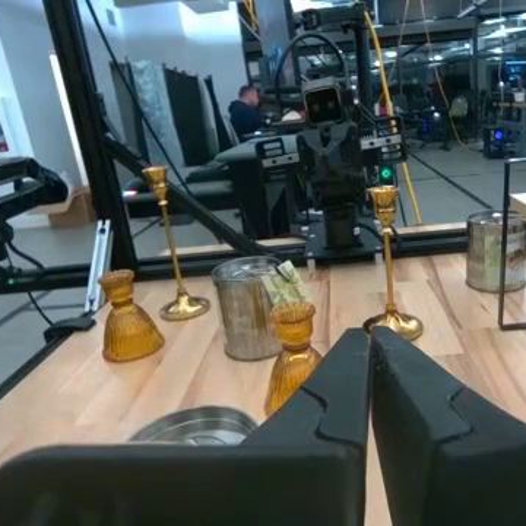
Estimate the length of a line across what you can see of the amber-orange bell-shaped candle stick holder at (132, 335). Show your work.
True size: about 10.0 cm
Edge pixels: (130, 270), (134, 359)
Size in the image = sqrt((134 - 130)^2 + (359 - 270)^2) = 89 px
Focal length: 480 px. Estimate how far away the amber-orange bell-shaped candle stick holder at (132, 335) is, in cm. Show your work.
Depth = focal length * true size / size in the image = 480 * 10.0 / 89 = 53.9 cm
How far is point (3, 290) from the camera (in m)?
0.790
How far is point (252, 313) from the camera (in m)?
0.483
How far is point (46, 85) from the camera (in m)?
4.998
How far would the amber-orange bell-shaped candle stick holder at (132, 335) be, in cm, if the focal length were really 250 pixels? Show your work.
Depth = focal length * true size / size in the image = 250 * 10.0 / 89 = 28.1 cm
